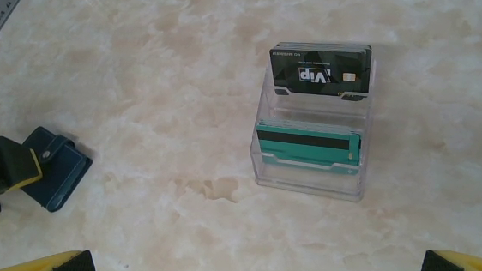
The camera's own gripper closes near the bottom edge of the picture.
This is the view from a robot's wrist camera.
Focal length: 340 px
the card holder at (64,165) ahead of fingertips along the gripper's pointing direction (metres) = 0.284
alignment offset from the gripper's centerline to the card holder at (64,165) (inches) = left by 9.1, then down by 5.2
